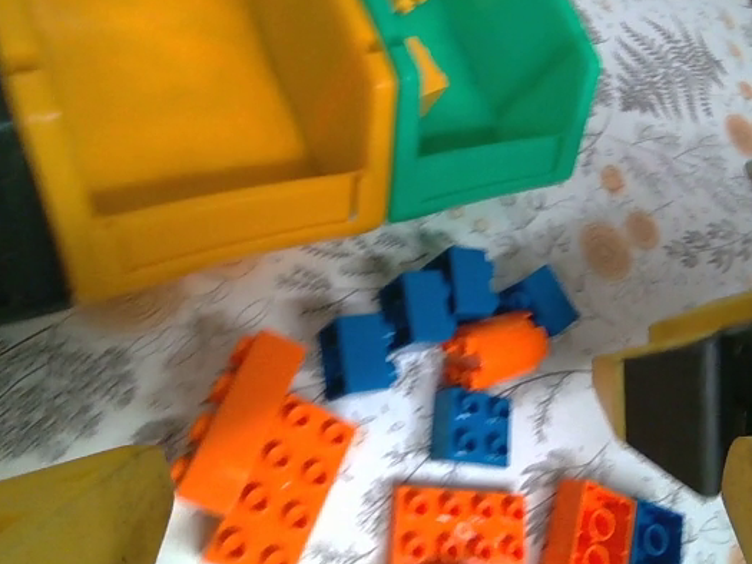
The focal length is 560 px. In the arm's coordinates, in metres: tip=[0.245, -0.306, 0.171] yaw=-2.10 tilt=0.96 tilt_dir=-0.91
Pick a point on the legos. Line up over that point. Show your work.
Legos: at (460, 526)
Going straight down, the gripper lands at: (276, 488)
Offset right in the picture ≈ 0.081 m
Offset up in the picture ≈ -0.014 m
Picture right, in the arm's axes = (cos(yaw), sin(yaw)) = (cos(-2.10), sin(-2.10)) = (-0.505, -0.863)
Picture up, in the arm's axes = (-sin(yaw), cos(yaw)) = (0.863, -0.505)
Move = offset right × picture right + offset up × picture up = 0.081 × (-0.505, -0.863) + (-0.014) × (0.863, -0.505) = (-0.053, -0.063) m
New position = tip + move = (0.245, -0.306) + (-0.053, -0.063) = (0.192, -0.369) m
Distance to move = √((-0.053)² + (-0.063)²) = 0.082 m
Lined up to begin with (within 0.02 m)? 0.082 ≥ 0.02, so no
